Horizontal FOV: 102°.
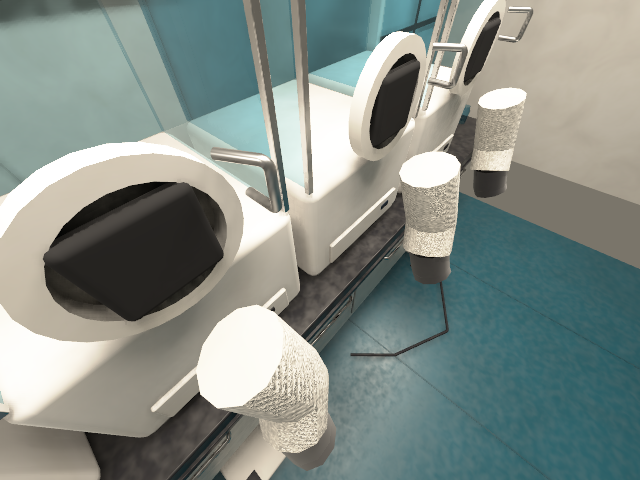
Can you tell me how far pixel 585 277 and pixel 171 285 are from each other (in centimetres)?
303.4

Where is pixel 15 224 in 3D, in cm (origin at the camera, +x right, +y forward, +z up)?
(-32.5, 27.6, 1.7)

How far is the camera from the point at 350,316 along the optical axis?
1983 mm

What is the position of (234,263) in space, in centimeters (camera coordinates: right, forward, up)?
(-21.5, 65.2, -5.9)

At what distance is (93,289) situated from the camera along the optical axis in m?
0.363

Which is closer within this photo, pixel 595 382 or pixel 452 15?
pixel 452 15

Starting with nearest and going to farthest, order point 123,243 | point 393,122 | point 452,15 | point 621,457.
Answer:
1. point 123,243
2. point 393,122
3. point 452,15
4. point 621,457

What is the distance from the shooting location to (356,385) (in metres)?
1.681

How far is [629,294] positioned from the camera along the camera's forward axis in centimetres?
206.8

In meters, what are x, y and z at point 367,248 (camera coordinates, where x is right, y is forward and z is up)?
(0.228, 1.240, -0.041)

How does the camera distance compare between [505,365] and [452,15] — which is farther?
[505,365]

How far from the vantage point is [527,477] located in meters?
1.388

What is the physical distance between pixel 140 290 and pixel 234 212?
0.665 feet

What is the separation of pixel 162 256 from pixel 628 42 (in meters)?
3.763

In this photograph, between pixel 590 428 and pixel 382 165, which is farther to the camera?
pixel 590 428

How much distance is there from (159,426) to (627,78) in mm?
4070

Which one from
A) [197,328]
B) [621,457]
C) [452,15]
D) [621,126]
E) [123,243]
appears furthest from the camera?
[621,126]

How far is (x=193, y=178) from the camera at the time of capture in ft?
1.326

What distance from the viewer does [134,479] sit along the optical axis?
0.724m

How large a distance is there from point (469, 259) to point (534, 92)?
2035 millimetres

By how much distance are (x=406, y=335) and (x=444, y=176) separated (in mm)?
1440

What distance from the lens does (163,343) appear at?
60.2cm

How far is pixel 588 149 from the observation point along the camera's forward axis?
2732 millimetres
